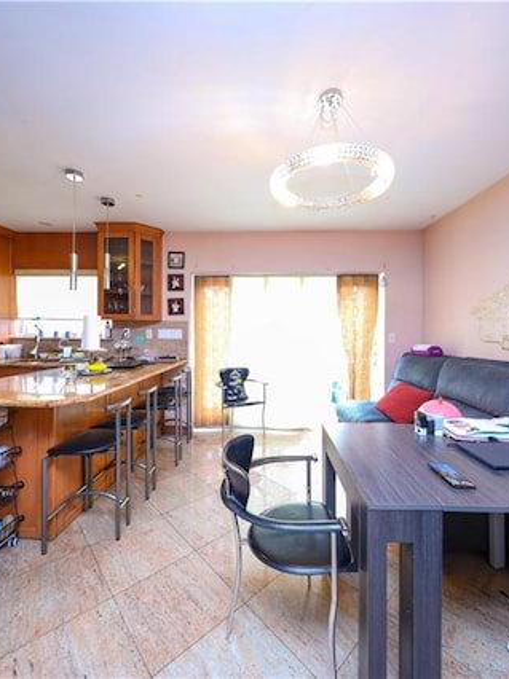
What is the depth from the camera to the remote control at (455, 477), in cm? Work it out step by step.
Opposite edges: (431, 462), (468, 490)
Actual size parallel to the image plane ≈ 15.2 cm
Size in pixels = √((468 − 431)² + (490 − 462)²) = 46 px
Focal length ≈ 340 px
Depth = focal length × actual size ÷ size in pixels = 340 × 15.2 ÷ 46 = 112.3 cm
